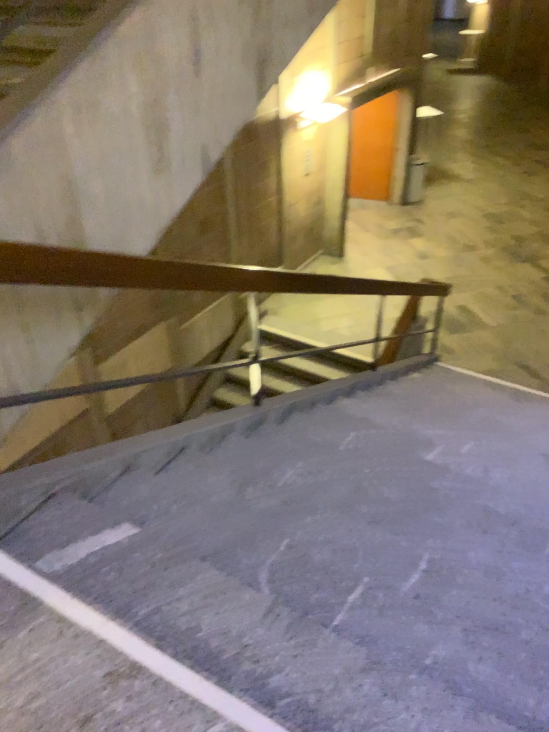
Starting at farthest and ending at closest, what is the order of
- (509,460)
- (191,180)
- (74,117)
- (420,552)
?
1. (509,460)
2. (191,180)
3. (420,552)
4. (74,117)

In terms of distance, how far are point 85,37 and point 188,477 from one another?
1.66m

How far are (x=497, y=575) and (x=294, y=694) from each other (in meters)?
1.06

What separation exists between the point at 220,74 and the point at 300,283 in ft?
3.52

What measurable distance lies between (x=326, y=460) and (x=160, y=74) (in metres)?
1.87

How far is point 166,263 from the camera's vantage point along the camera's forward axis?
233 cm

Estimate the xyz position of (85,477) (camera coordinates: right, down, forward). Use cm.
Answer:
(-67, 43, 219)

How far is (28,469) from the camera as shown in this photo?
6.69ft

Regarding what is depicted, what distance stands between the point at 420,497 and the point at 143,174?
1846 millimetres

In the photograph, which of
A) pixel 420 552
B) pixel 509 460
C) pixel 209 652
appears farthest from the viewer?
pixel 509 460

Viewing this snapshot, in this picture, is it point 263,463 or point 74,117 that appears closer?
point 74,117

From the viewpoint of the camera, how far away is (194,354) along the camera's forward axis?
284 centimetres

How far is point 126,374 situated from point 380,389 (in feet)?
8.90

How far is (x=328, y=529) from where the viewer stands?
7.61 feet

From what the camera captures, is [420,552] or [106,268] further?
[420,552]

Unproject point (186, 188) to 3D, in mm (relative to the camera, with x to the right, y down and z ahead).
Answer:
(-372, -721, 2605)

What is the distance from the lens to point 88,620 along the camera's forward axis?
1.50 meters

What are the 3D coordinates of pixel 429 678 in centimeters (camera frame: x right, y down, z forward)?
(41, 85, 163)

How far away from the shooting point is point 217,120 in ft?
8.72

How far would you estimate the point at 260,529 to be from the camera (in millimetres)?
2219

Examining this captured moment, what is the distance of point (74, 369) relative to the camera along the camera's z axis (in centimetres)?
228

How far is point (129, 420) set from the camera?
255 cm

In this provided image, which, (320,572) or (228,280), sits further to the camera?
(228,280)
